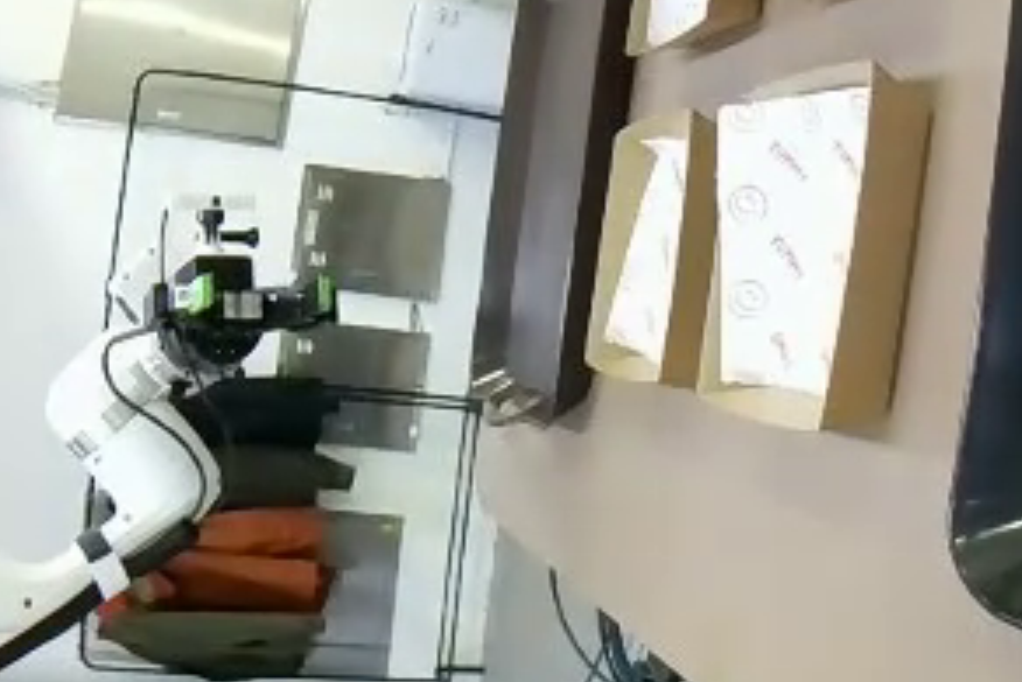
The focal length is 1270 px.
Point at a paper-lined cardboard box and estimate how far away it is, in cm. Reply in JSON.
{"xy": [652, 253], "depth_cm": 70.9}
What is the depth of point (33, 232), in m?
3.641
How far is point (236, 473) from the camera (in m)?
3.887
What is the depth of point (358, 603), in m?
4.276
